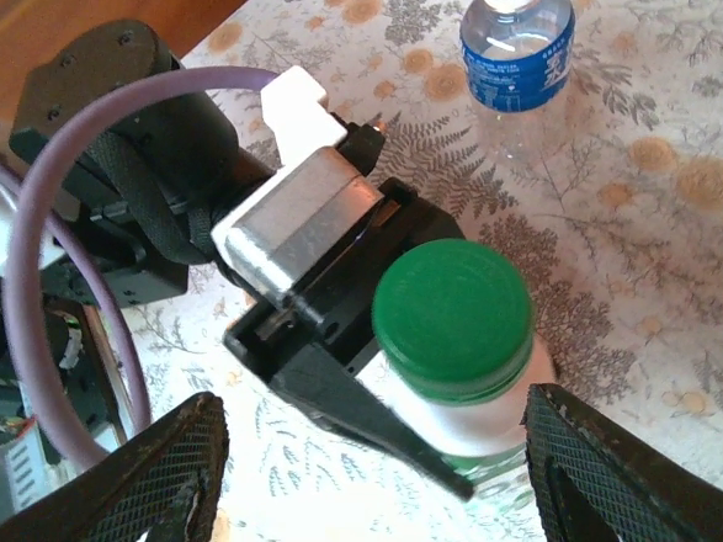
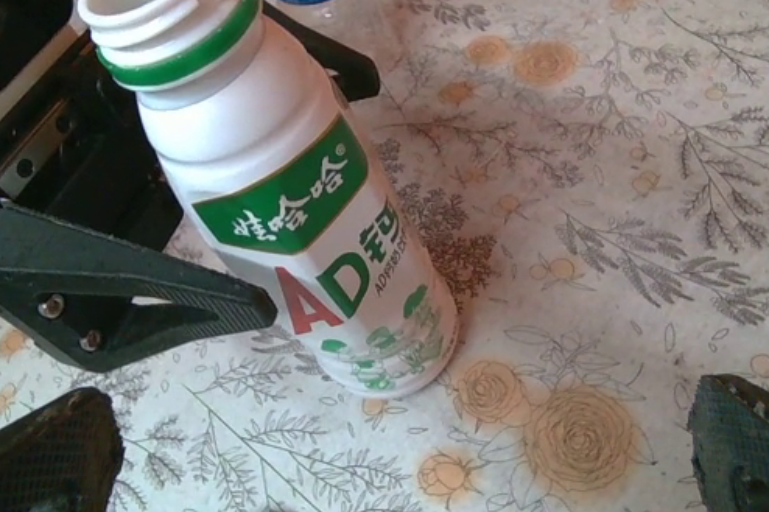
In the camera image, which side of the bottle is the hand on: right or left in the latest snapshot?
Right

